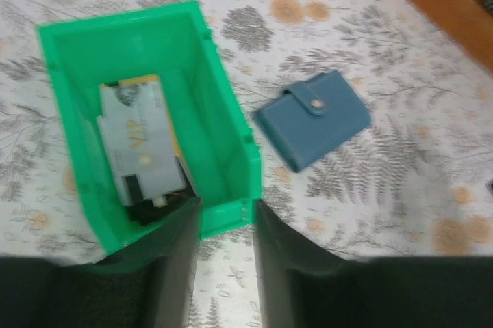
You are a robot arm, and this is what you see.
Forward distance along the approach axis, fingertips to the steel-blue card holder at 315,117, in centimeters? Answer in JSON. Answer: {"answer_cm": 14.4}
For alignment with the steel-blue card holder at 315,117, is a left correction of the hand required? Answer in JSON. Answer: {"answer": false}
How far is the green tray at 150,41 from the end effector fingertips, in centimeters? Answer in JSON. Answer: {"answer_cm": 17.6}
